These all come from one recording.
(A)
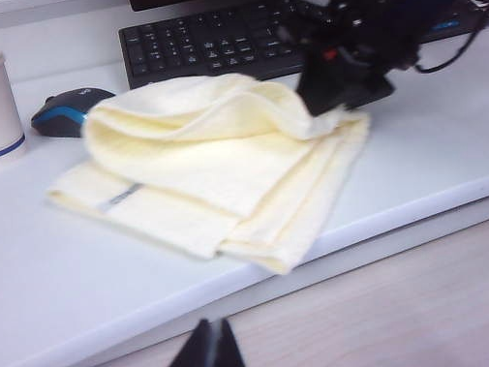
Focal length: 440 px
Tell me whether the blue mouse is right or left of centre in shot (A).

left

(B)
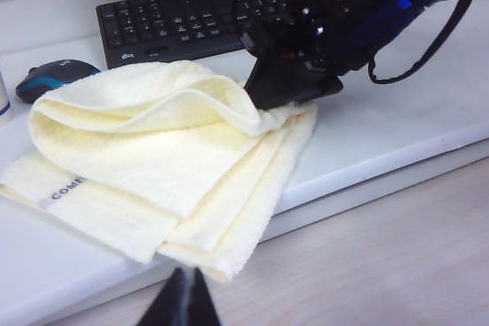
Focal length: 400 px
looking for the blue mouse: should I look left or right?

left

